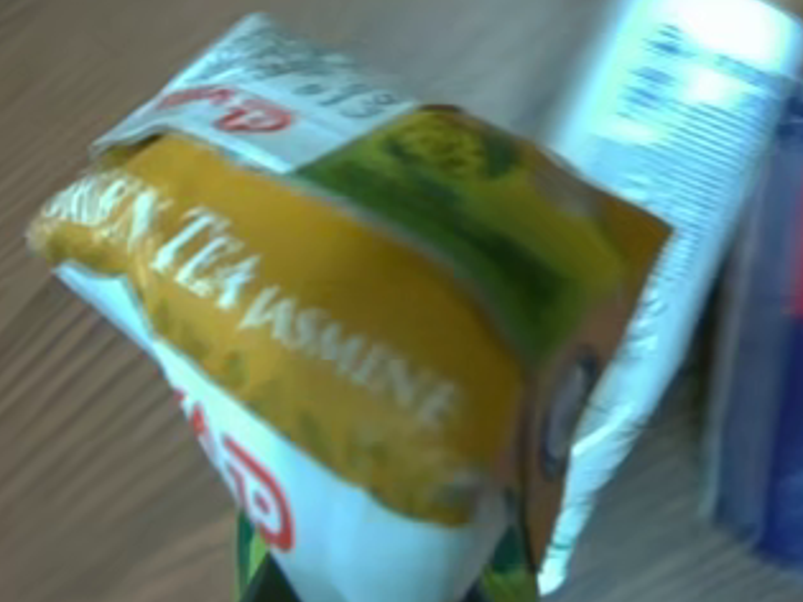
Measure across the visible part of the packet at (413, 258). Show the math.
Real size ≈ 4.0 cm
Opposite edges: (210, 458), (529, 145)
Apparent size = √((529 - 210)² + (458 - 145)²) = 447 px
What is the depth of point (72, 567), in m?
0.32
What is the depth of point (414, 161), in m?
0.07
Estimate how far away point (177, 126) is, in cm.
7.7
